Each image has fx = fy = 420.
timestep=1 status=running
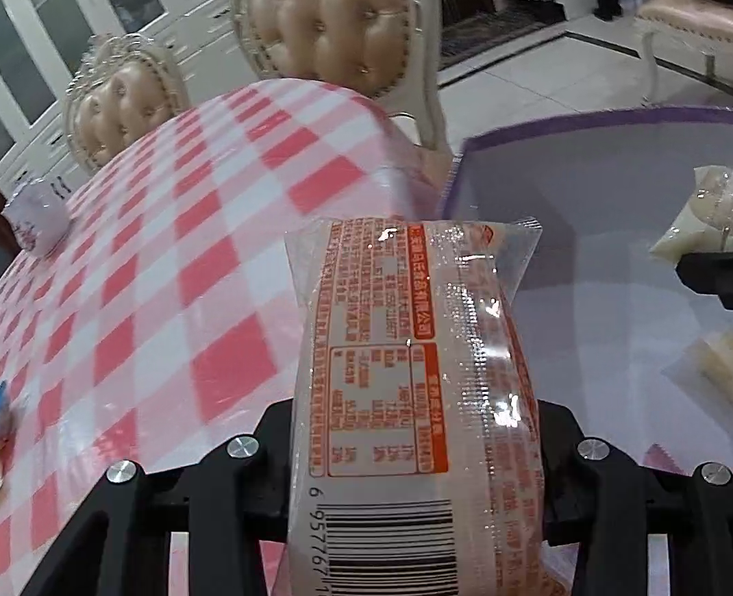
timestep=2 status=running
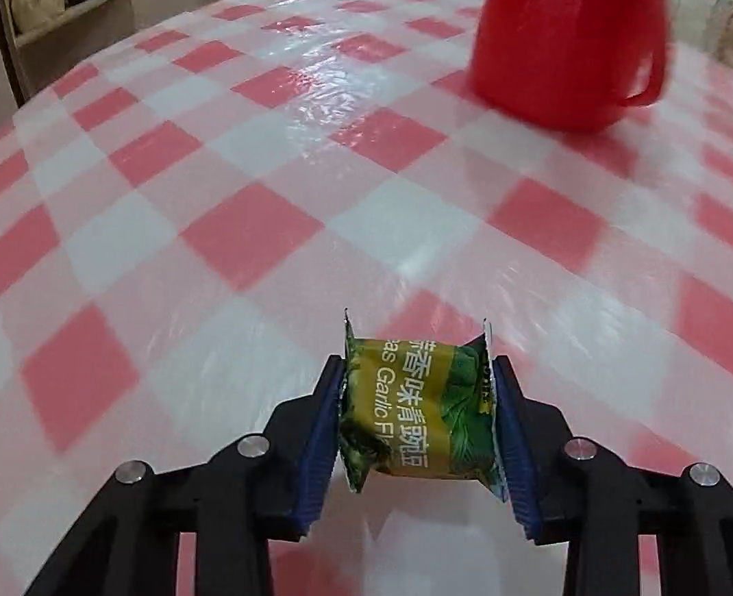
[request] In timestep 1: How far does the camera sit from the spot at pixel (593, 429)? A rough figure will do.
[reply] Around 235 millimetres.
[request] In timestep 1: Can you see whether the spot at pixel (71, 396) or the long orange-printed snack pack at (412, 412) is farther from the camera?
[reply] The spot at pixel (71, 396).
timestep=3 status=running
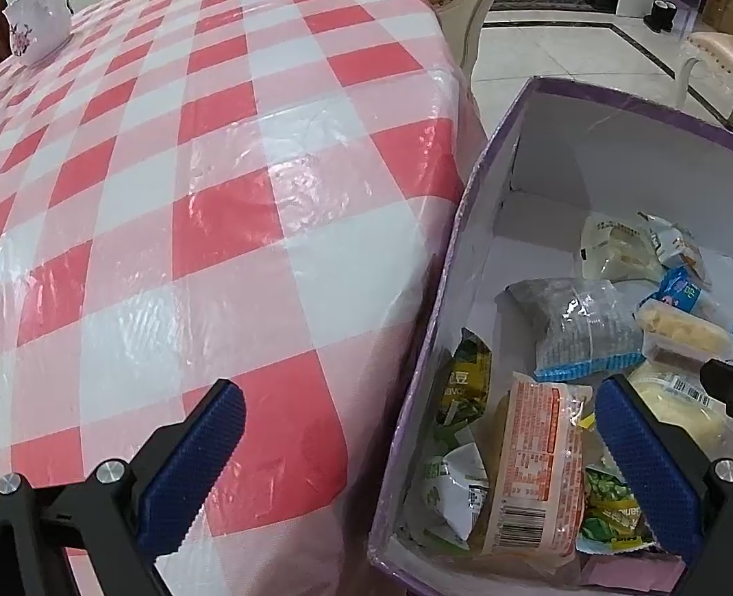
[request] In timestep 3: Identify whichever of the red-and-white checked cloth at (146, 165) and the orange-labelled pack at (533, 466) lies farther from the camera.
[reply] The red-and-white checked cloth.
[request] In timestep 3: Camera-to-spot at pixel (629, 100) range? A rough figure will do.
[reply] Around 231 millimetres.
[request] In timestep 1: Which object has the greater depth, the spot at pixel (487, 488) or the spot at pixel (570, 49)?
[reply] The spot at pixel (570, 49).
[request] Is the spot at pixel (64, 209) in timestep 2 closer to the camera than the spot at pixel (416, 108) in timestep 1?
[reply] Yep.
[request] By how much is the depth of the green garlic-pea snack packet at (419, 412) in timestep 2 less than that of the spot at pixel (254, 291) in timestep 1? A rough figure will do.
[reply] 161 millimetres.
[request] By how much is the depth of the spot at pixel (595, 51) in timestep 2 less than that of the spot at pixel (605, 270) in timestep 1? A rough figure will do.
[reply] 83 millimetres.
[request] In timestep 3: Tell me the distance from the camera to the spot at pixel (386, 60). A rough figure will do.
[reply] Around 262 millimetres.
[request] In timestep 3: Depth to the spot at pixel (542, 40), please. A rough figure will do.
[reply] Around 1752 millimetres.
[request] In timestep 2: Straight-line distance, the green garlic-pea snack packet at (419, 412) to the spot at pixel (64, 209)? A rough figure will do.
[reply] Around 246 millimetres.
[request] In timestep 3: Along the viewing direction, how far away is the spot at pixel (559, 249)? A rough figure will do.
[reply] Around 305 millimetres.
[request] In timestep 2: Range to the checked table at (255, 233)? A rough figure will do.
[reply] Around 201 millimetres.
